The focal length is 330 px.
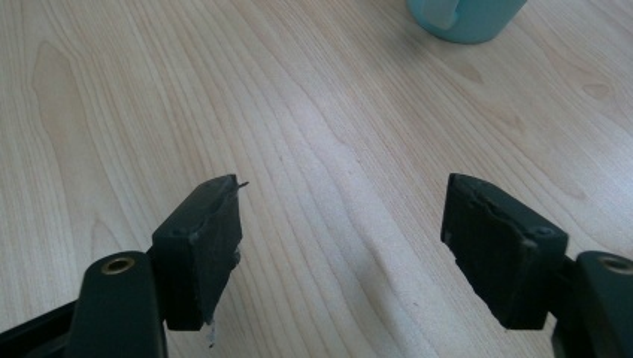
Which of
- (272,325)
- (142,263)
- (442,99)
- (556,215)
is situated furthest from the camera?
(442,99)

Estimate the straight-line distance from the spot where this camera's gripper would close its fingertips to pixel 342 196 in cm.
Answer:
5.3

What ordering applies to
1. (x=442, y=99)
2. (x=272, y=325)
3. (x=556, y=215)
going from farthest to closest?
(x=442, y=99) → (x=556, y=215) → (x=272, y=325)

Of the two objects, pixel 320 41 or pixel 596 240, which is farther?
pixel 320 41

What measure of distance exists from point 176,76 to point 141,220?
8.7cm

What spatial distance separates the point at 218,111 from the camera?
182 mm

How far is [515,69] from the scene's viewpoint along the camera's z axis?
200 millimetres

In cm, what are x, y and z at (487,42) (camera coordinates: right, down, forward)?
(11.0, -8.8, 20.7)

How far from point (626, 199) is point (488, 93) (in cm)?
8.9

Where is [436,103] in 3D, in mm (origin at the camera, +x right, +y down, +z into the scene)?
(70, -44, 188)

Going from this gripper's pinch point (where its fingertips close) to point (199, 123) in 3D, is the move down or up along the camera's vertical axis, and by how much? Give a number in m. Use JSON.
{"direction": "up", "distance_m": 0.037}

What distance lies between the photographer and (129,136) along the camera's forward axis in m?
0.175

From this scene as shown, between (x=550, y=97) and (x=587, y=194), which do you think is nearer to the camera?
(x=587, y=194)

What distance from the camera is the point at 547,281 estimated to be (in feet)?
0.227

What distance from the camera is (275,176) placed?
0.168 meters

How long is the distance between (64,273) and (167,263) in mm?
120

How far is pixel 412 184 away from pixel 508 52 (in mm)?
115

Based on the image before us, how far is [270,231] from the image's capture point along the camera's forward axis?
157mm

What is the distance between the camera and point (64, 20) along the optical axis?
205mm

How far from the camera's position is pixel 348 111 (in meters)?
0.184

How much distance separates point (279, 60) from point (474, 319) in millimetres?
172

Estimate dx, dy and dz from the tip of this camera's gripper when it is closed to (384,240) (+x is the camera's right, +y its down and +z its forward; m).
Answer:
(0.024, 0.024, 0.045)

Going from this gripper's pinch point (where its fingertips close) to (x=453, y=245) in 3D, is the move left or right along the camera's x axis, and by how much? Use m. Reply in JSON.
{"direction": "right", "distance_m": 0.033}

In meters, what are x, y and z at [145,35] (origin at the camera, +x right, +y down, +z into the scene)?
(-0.107, -0.090, 0.202)

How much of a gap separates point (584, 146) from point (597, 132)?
0.048 ft

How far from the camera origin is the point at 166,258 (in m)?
0.067
